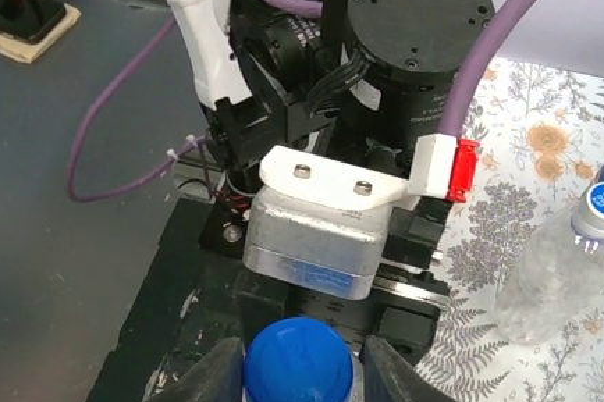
range to the blue bottle cap at [298, 363] from gripper tips	0.007 m
